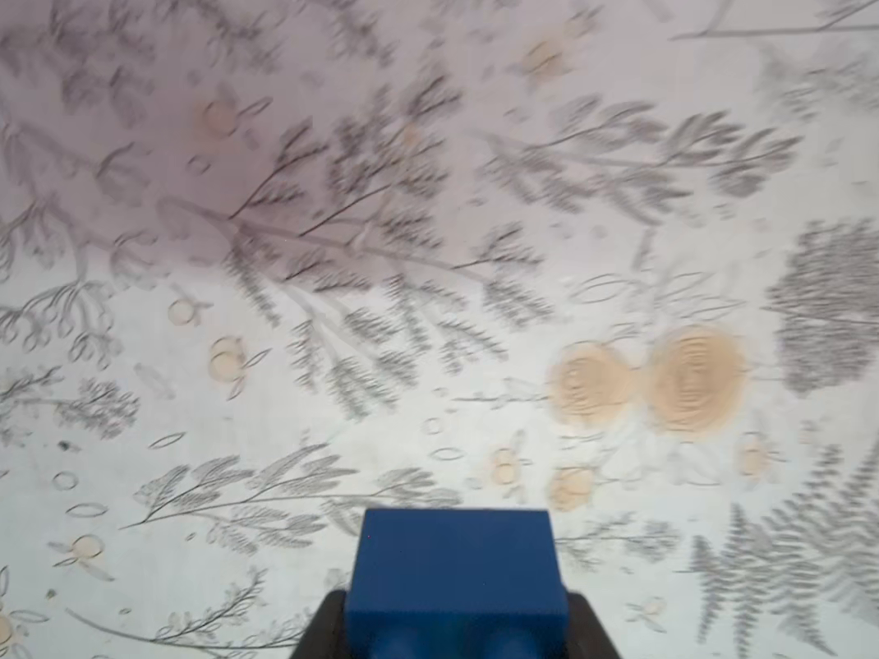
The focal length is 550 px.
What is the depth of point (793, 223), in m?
0.19
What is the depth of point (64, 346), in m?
0.16
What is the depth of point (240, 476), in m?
0.17
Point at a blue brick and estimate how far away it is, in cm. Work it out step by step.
Position in the image: (458, 610)
Edge pixels: (346, 637), (563, 640)
Apparent size = sqrt((563 - 346)^2 + (640 - 637)^2) = 217 px
Actual size ≈ 3.1 cm
Distance from the camera = focal length * actual size / apparent size = 550 * 3.1 / 217 = 7.9 cm
